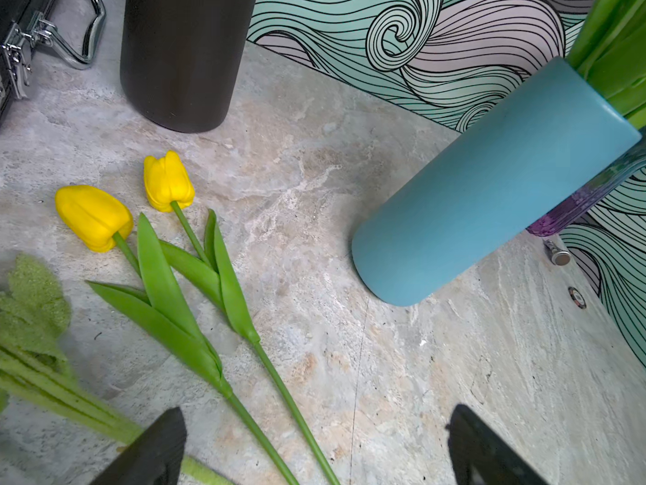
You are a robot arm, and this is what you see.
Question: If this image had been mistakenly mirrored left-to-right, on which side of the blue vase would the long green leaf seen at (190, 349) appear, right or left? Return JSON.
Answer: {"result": "right"}

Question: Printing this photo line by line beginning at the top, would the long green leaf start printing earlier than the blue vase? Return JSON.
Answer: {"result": "no"}

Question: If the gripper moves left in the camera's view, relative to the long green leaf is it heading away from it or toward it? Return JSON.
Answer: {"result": "toward it"}

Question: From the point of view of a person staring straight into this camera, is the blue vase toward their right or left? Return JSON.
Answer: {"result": "left"}

